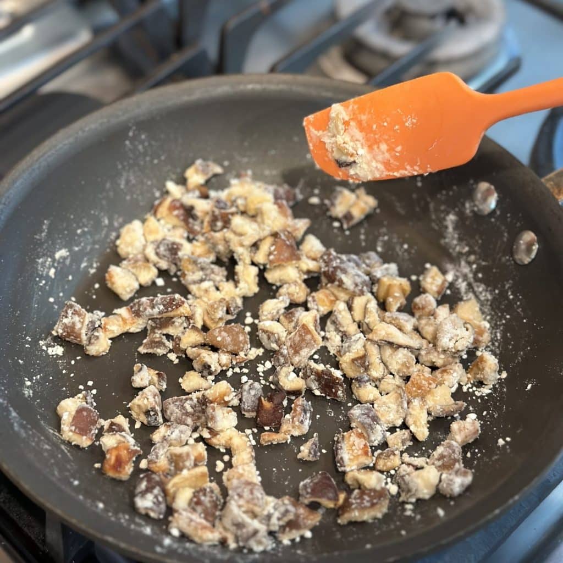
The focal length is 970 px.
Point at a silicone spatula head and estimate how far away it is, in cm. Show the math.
Position in the image: (399, 130)
Endpoints: (310, 148), (489, 111)
Size in the image = √((489 - 310)² + (148 - 111)²) = 183 px
Real size ≈ 8.4 cm
Distance = focal length · real size / size in the image = 970 · 8.4 / 183 = 44.5 cm
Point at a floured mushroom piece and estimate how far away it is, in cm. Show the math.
Position in the image: (78, 419)
Endpoints: (77, 395), (80, 447)
Size in the image = √((80 - 77)² + (447 - 395)²) = 52 px
Real size ≈ 2.3 cm
Distance = focal length · real size / size in the image = 970 · 2.3 / 52 = 42.9 cm
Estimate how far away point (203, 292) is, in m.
0.470
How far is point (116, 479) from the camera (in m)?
0.408
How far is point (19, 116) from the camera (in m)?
0.550
